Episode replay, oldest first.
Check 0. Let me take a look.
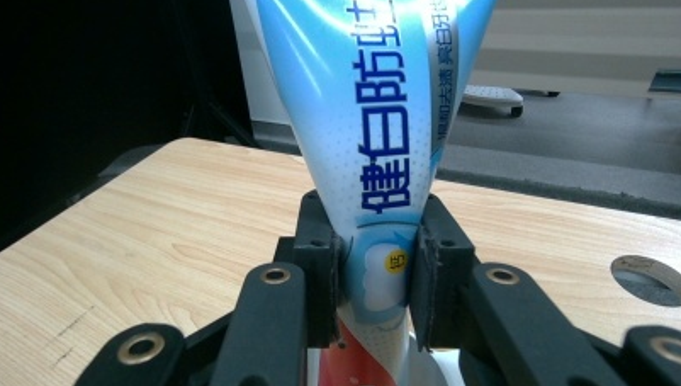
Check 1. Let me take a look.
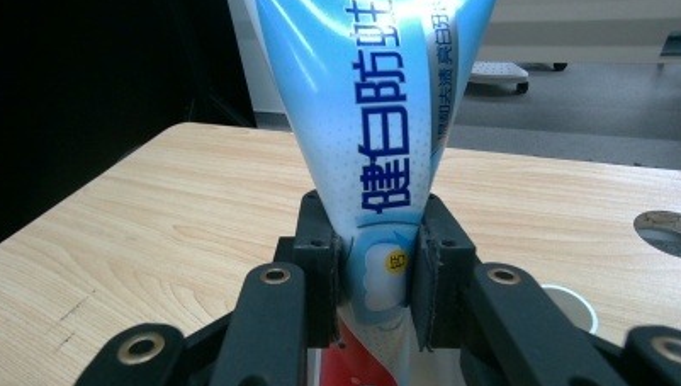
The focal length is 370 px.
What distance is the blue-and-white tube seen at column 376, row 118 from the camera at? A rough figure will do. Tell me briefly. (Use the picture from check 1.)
Its depth is about 3 in.
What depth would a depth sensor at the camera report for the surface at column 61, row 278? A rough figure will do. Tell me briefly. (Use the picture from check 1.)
It's 12 in away.
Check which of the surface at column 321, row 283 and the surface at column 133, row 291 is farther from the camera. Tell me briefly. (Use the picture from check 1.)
The surface at column 133, row 291 sits farther back.
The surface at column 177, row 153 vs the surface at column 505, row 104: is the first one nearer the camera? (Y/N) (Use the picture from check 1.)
Y
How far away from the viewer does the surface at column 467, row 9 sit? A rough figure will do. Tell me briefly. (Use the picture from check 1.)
3 in from the camera.
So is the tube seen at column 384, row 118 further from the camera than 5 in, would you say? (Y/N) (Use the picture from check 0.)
N
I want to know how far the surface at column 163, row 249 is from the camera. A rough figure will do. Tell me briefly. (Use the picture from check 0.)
That's 14 in.
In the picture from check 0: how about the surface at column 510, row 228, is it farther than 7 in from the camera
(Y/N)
Y
